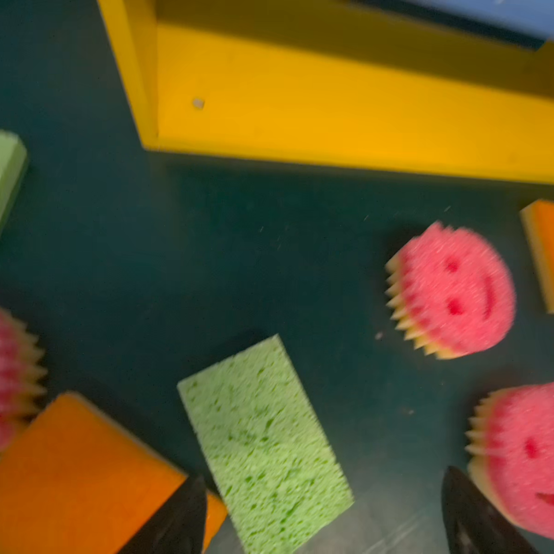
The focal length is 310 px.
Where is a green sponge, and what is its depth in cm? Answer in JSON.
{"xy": [264, 432], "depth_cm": 20.1}
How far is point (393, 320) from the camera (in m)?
0.271
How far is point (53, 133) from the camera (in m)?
0.235
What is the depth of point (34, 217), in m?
0.216
